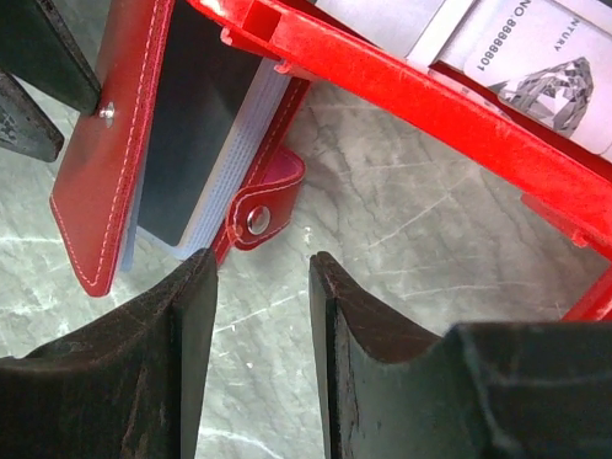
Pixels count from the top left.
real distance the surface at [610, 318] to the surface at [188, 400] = 12.2 cm
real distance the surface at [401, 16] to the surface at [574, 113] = 6.4 cm
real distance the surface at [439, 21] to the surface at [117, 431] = 14.5 cm
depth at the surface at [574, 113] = 15.6 cm
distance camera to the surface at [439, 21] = 15.2 cm
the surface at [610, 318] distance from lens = 14.7 cm
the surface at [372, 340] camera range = 7.9 cm
